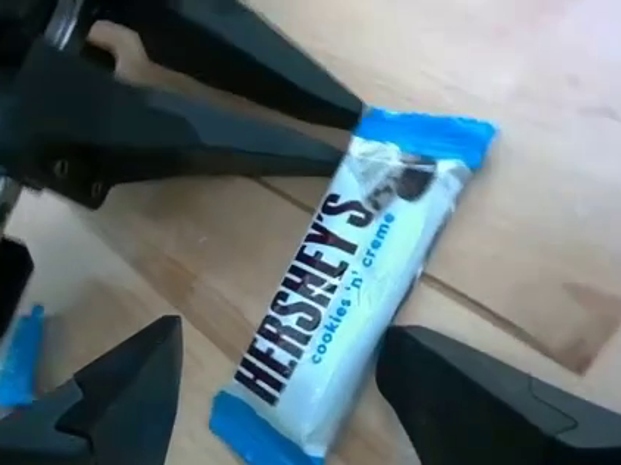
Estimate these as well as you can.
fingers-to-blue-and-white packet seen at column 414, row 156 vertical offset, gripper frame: 4.1 cm up
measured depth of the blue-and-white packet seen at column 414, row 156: 9.6 cm
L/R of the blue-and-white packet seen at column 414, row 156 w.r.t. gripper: right
